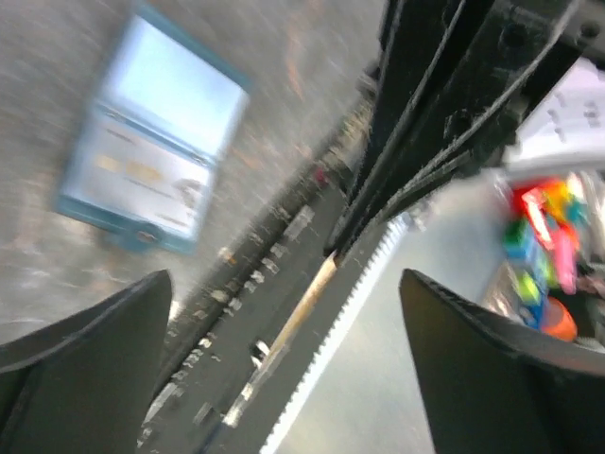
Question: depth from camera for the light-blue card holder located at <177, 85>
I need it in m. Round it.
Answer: 0.30 m.

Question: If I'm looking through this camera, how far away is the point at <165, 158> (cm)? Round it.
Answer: 30 cm.

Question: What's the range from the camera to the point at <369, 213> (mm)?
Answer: 176 mm.

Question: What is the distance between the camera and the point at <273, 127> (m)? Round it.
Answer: 0.39 m.

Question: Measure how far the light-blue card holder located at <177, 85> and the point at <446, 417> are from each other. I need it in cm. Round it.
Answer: 28 cm.

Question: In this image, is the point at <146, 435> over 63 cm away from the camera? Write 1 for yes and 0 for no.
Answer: 0

